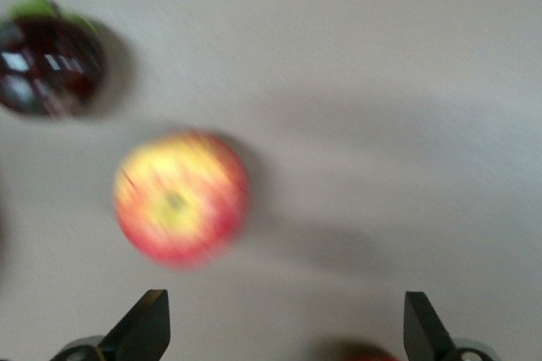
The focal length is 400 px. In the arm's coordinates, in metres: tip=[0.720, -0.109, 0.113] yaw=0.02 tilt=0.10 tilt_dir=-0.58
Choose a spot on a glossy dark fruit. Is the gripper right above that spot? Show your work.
Glossy dark fruit: at (41, 64)
Going straight down, the gripper lands at: (282, 228)
Gap right in the picture ≈ -0.118 m
Gap up in the picture ≈ 0.107 m
Picture right, in the arm's axes = (cos(yaw), sin(yaw)) = (cos(0.02), sin(0.02)) = (1.000, 0.020)
Picture up, in the arm's axes = (-sin(yaw), cos(yaw)) = (-0.020, 1.000)
Move = gap right · picture right + gap up · picture up = -0.118 · (1.000, 0.020) + 0.107 · (-0.020, 1.000) = (-0.120, 0.105) m
Goal = tip + move = (0.720, -0.109) + (-0.120, 0.105) = (0.600, -0.004) m
Distance to move = √((-0.120)² + 0.105²) = 0.159 m
Lined up (within 0.02 m)? 0.159 ≥ 0.02, so no
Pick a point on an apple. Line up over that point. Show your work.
Apple: at (180, 187)
Going straight down, the gripper lands at: (282, 228)
Gap right in the picture ≈ -0.051 m
Gap up in the picture ≈ 0.044 m
Picture right, in the arm's axes = (cos(yaw), sin(yaw)) = (cos(0.02), sin(0.02)) = (1.000, 0.020)
Picture up, in the arm's axes = (-sin(yaw), cos(yaw)) = (-0.020, 1.000)
Move = gap right · picture right + gap up · picture up = -0.051 · (1.000, 0.020) + 0.044 · (-0.020, 1.000) = (-0.052, 0.043) m
Goal = tip + move = (0.720, -0.109) + (-0.052, 0.043) = (0.668, -0.066) m
Distance to move = √((-0.052)² + 0.043²) = 0.067 m
Lined up already (within 0.02 m)? 0.067 ≥ 0.02, so no
